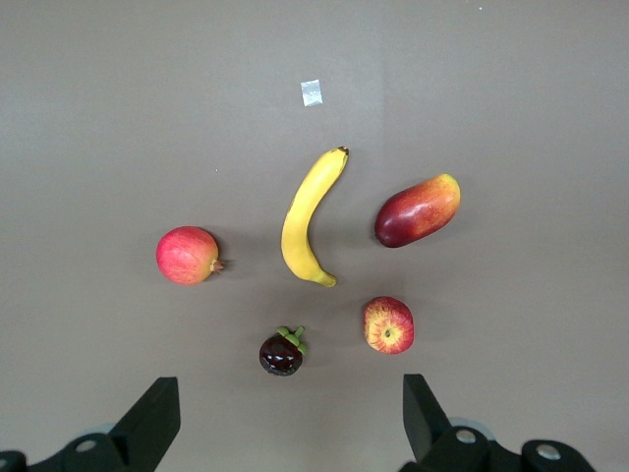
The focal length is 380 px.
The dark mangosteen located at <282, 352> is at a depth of 52.1 centimeters.
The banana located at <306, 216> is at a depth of 49.1 centimeters.
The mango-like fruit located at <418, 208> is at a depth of 46.2 centimeters.
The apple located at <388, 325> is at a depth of 49.4 centimeters.
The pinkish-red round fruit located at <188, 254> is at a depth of 47.6 centimeters.
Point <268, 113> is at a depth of 49.6 centimeters.
